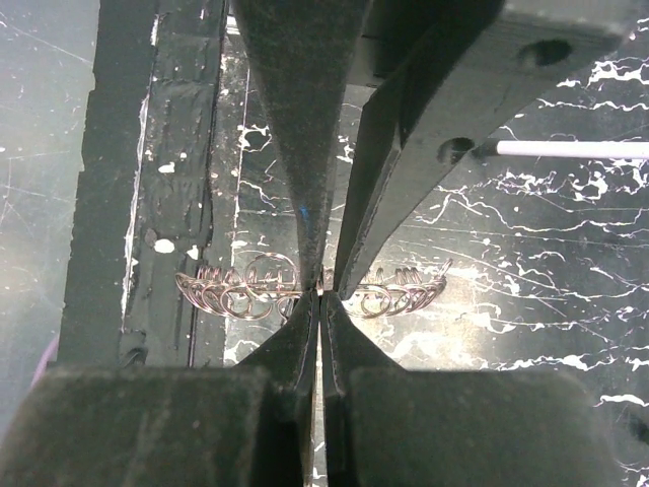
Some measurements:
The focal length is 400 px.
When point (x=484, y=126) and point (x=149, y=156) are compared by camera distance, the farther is point (x=149, y=156).
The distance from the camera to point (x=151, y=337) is 37.4 centimeters.
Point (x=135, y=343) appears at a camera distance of 37.1 centimeters.
